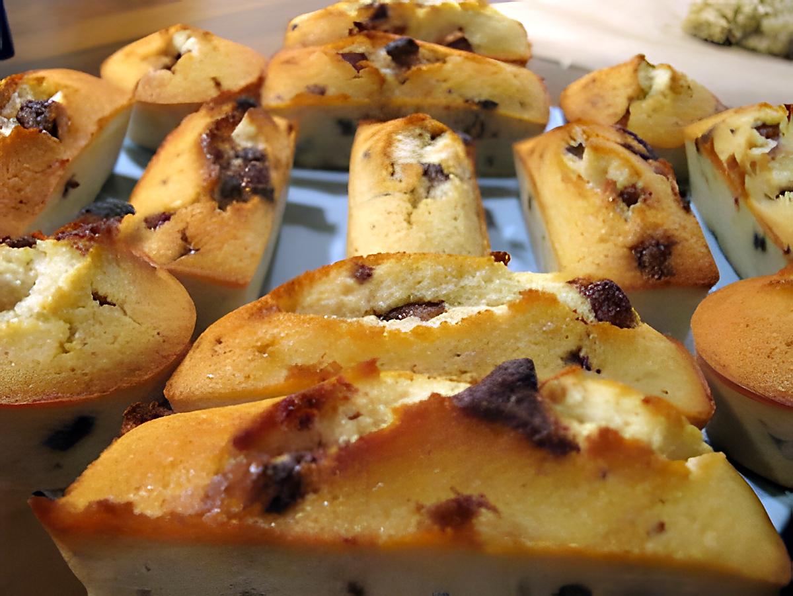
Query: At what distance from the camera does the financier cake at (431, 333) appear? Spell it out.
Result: twenty centimetres
